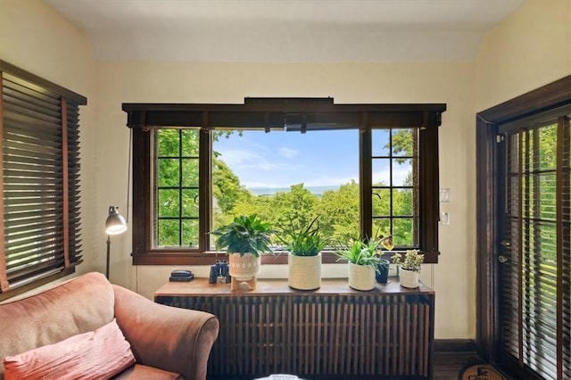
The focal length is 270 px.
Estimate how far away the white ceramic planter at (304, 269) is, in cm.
205.7
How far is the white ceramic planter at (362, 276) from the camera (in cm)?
203.5
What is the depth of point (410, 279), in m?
2.080
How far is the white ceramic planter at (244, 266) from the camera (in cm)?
202.3
